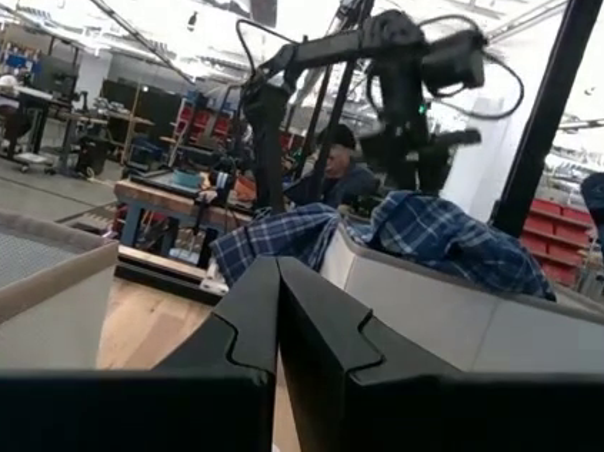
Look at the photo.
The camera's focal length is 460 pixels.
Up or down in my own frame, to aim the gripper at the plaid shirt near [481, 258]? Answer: Down
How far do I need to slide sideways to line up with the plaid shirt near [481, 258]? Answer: Right 22.5 cm
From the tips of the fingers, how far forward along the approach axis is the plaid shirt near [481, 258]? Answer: 30.5 cm
